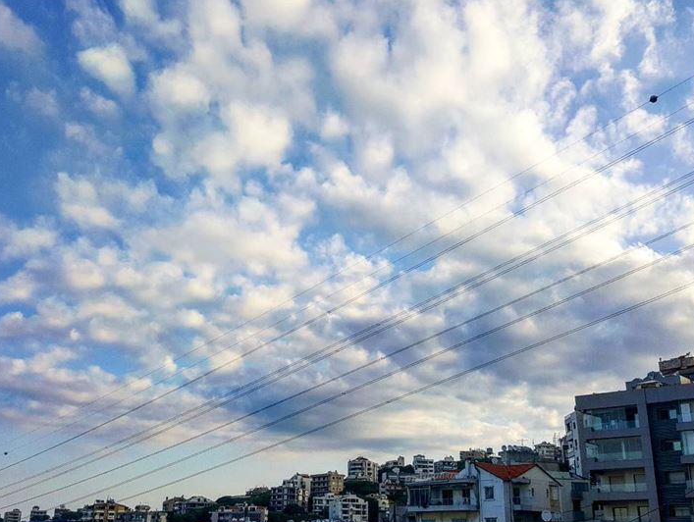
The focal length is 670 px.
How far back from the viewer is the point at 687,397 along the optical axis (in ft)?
201

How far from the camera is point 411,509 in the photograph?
72016mm

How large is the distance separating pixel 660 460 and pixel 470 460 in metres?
18.2

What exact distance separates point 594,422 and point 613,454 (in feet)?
11.1

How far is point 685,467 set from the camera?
59.4 m

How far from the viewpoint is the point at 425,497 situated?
71.8m

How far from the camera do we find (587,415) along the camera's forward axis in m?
66.7

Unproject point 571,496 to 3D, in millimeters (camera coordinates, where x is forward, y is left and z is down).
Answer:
(70900, -23419, 24519)

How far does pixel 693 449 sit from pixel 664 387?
624 cm

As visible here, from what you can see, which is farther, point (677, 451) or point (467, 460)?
point (467, 460)

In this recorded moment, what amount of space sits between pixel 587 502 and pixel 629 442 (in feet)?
23.3

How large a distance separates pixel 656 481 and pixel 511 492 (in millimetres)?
12902

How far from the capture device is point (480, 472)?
68.3 metres

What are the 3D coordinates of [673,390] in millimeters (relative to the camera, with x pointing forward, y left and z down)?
(62041, -29839, 11735)

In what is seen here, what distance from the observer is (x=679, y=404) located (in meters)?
61.6

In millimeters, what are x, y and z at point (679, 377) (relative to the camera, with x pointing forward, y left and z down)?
(65964, -32307, 11244)

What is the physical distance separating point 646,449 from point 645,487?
324 centimetres

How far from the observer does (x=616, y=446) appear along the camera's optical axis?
211 feet

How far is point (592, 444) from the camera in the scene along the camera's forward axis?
215ft
